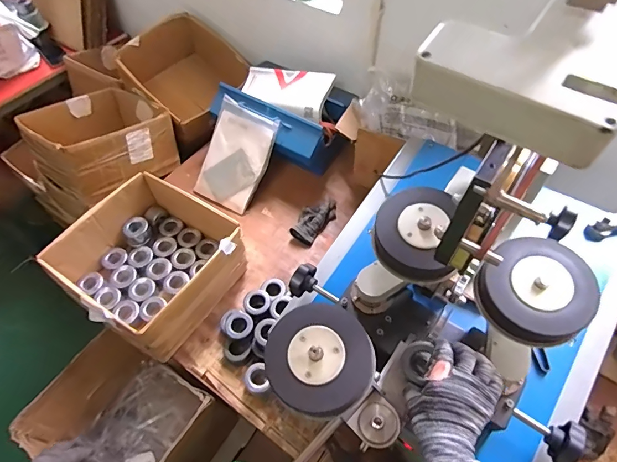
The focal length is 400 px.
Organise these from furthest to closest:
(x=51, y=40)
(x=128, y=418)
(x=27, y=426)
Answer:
(x=51, y=40) → (x=128, y=418) → (x=27, y=426)

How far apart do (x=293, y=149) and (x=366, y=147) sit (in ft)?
0.647

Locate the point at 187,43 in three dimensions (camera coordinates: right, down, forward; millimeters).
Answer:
(-418, -648, 1379)

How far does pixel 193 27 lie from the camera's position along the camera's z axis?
1.352 metres

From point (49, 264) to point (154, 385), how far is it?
1.367 ft

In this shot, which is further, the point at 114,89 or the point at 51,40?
the point at 51,40

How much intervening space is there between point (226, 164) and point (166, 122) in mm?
217

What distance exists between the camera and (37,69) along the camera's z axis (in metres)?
1.497

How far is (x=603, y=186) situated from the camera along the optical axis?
0.788 metres

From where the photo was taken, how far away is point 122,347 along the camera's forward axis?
3.179ft

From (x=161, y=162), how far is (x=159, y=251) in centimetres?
31.1

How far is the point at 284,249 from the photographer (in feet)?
3.486

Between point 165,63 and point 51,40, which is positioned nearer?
point 165,63

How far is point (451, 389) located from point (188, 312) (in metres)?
0.564

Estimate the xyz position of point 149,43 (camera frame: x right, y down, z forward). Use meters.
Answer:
(-0.513, -0.607, 1.286)

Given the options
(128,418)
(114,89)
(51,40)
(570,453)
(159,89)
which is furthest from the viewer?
(51,40)

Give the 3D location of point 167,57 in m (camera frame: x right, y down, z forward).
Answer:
(-0.481, -0.596, 1.364)

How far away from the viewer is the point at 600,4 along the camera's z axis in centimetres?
22.2

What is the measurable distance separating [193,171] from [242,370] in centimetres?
63.9

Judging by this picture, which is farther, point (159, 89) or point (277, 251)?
point (159, 89)

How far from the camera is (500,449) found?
614 mm

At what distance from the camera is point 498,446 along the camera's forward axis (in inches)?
24.23

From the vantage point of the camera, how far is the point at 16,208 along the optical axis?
1715 mm
